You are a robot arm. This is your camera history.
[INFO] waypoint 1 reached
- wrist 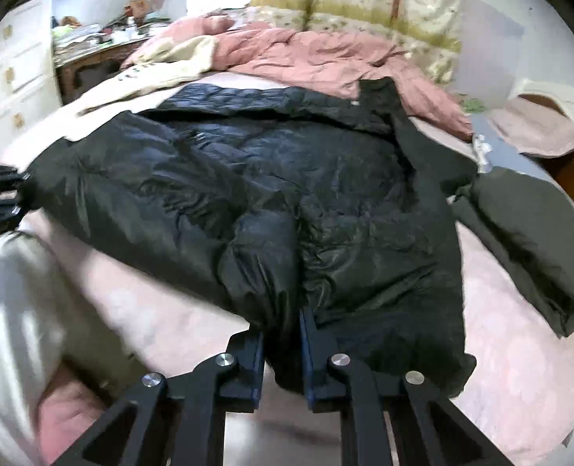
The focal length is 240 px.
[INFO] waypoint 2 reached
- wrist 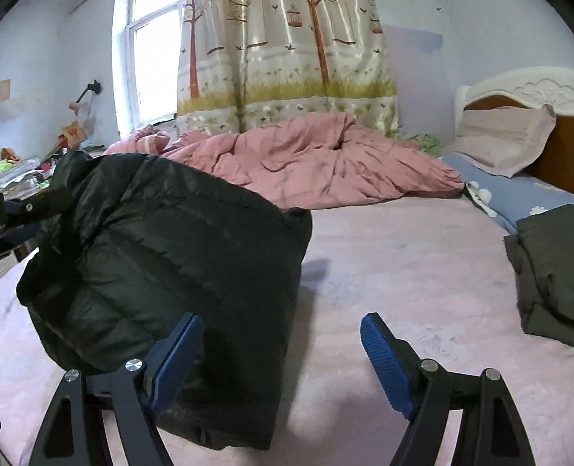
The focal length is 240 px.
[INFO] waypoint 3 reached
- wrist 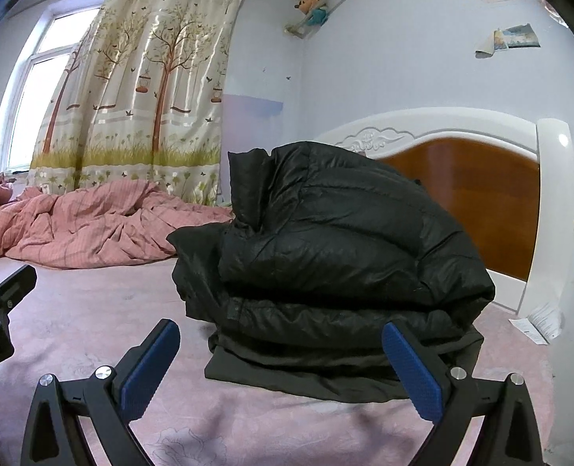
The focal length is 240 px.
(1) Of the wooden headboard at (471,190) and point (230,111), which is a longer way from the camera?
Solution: point (230,111)
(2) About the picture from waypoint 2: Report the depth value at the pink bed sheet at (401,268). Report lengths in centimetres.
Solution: 32 cm
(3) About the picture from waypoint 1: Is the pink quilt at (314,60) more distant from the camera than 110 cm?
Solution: no
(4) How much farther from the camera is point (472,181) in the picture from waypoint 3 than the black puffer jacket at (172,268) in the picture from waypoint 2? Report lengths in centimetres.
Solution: 35 cm
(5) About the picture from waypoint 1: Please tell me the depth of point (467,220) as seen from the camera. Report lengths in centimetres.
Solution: 27 cm
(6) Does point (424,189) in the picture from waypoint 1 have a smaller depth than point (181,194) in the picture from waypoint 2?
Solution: no
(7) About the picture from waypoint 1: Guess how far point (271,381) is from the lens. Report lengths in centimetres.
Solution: 13 cm
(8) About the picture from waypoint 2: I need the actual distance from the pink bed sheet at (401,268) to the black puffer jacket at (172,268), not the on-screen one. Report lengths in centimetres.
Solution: 30 cm
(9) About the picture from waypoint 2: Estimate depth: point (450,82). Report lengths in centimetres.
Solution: 99 cm
